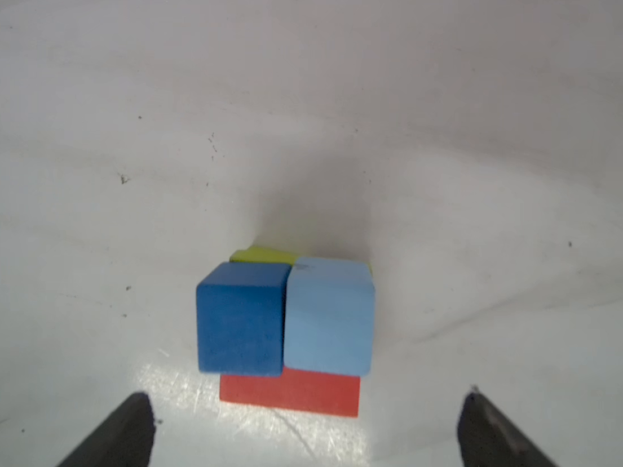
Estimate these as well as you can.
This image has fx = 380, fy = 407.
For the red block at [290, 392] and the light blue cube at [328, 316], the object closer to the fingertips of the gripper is the light blue cube.
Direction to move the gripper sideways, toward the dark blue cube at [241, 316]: left.
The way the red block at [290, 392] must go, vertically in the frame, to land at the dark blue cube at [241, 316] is up.
